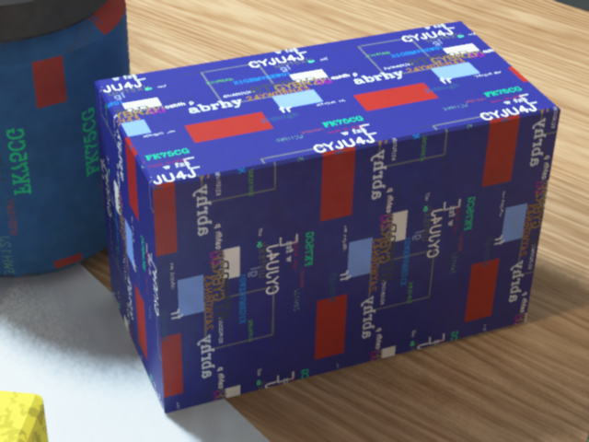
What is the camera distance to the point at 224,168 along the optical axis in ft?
1.076

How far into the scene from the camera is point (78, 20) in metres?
0.378

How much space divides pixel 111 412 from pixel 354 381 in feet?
0.245

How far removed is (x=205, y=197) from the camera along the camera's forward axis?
0.328m

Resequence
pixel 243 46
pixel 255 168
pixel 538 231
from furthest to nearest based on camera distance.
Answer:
pixel 243 46
pixel 538 231
pixel 255 168

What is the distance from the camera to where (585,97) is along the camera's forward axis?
53.2 centimetres

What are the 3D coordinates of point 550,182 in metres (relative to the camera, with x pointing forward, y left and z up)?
(0.476, -0.099, 0.015)

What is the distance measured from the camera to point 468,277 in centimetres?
38.3

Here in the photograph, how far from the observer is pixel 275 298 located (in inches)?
14.08

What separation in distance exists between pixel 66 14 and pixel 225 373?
0.387 ft

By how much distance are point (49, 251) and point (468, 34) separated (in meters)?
0.155

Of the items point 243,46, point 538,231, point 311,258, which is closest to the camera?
point 311,258

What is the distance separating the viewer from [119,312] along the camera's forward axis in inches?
15.97

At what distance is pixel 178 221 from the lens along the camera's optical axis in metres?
0.329

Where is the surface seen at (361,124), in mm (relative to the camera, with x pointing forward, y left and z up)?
(348, -19, 27)

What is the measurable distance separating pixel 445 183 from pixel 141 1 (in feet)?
0.941

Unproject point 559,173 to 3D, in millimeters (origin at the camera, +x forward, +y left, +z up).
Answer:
(482, -103, 18)

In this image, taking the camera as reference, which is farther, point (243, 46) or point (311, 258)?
point (243, 46)

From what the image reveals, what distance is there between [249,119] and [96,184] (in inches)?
3.19

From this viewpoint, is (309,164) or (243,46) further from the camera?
(243,46)

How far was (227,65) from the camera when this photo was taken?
0.375 meters

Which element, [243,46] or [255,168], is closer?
[255,168]
